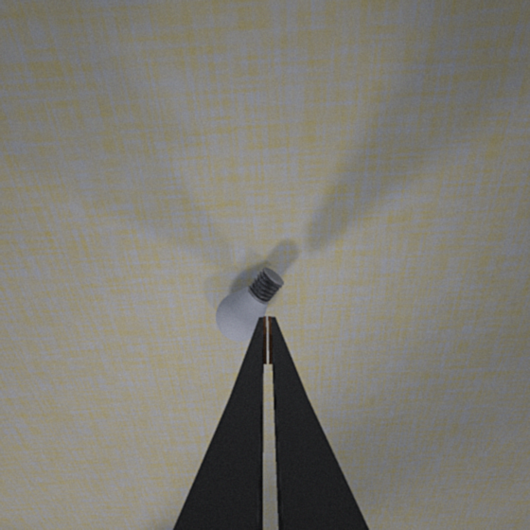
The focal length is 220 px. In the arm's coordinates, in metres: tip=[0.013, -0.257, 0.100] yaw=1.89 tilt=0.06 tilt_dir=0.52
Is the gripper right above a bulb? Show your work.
Bulb: at (247, 306)
Where the gripper would land: (266, 303)
Offset right in the image ≈ -0.012 m
Offset up in the image ≈ 0.002 m
Image right, in the arm's axes = (cos(yaw), sin(yaw)) = (cos(1.89), sin(1.89)) = (-0.314, 0.949)
Image up, in the arm's axes = (-sin(yaw), cos(yaw)) = (-0.949, -0.314)
Move = offset right × image right + offset up × image up = -0.012 × (-0.314, 0.949) + 0.002 × (-0.949, -0.314) = (0.002, -0.012) m
New position = tip + move = (0.013, -0.257) + (0.002, -0.012) = (0.015, -0.269) m
Distance to move = √(0.002² + (-0.012)²) = 0.012 m
Lined up (within 0.02 m)? 0.012 < 0.02, so yes
